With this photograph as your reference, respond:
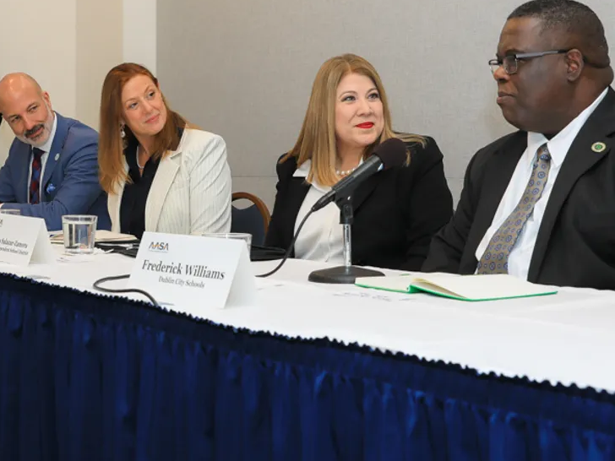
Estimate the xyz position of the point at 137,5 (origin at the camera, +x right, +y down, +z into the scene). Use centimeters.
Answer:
(-99, -132, 515)

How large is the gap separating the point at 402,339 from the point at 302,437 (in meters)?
0.16

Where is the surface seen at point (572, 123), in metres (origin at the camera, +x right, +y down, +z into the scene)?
(0.56, -0.23, 1.93)

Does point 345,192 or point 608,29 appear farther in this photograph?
point 608,29

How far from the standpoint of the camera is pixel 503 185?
205 cm

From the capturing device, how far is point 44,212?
9.92 ft

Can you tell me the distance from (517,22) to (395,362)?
1.25 metres

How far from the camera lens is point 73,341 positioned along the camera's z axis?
4.57ft

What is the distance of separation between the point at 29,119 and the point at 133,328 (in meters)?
2.13

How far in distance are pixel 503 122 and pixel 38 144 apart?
5.65ft

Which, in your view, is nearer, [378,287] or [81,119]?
[378,287]

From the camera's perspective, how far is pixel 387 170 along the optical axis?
252 cm

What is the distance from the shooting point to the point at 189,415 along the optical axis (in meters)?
1.17

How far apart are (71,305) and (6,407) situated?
0.87 feet

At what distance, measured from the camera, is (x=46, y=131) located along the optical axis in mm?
3250

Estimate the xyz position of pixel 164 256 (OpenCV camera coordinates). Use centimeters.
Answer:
(-22, 4, 136)

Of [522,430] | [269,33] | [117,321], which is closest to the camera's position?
[522,430]

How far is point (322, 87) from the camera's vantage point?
2.61 metres

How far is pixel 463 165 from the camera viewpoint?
3.43m

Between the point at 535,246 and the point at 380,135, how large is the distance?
78 cm

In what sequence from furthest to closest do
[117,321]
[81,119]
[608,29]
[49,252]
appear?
1. [81,119]
2. [608,29]
3. [49,252]
4. [117,321]

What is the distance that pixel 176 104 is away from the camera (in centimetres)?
503

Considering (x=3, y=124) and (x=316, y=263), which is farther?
(x=3, y=124)
